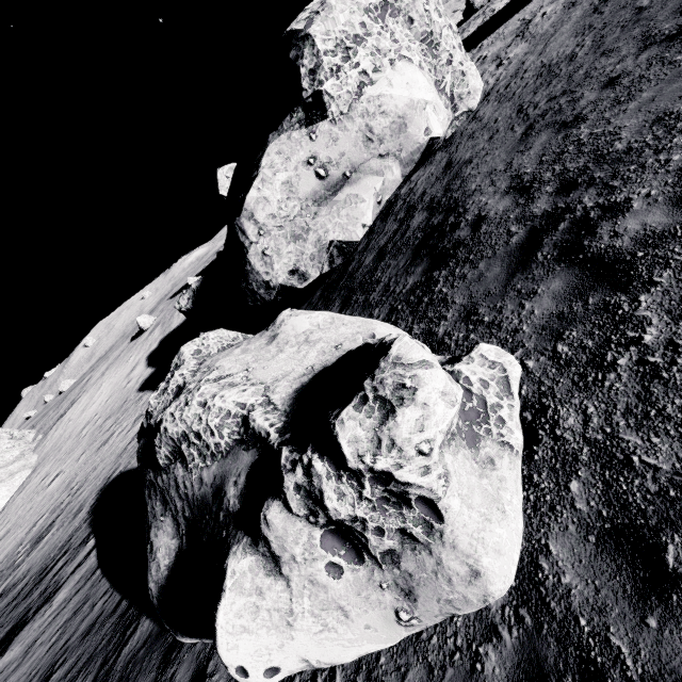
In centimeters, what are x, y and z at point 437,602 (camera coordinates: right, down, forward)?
(68, 183, 239)

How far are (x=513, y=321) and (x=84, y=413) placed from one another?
43618 millimetres

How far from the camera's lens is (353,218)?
13562mm

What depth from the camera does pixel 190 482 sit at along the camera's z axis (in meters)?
4.14

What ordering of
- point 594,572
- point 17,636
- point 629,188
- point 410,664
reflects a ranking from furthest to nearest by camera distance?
1. point 17,636
2. point 629,188
3. point 410,664
4. point 594,572

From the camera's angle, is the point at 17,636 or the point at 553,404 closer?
the point at 553,404

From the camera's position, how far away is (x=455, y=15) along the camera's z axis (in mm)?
39625

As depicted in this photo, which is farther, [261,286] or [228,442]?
[261,286]

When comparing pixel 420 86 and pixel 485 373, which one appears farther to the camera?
pixel 420 86

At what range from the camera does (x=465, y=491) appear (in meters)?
2.32

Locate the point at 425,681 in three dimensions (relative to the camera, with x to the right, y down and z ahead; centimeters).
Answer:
(62, 251, 251)

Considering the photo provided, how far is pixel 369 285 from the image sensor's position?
35.0ft

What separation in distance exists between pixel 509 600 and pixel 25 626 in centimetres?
1862

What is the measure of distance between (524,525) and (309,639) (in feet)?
6.37

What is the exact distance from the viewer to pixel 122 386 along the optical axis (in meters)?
35.0

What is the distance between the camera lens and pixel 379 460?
2188 millimetres

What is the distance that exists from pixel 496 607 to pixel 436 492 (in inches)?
44.9

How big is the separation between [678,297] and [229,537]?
4.70 meters

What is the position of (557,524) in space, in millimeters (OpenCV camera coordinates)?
(1644, 1394, 2586)

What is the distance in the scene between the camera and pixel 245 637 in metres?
2.75

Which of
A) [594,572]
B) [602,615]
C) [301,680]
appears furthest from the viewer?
[301,680]

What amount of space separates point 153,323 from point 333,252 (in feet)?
122

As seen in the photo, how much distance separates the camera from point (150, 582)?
4672 millimetres
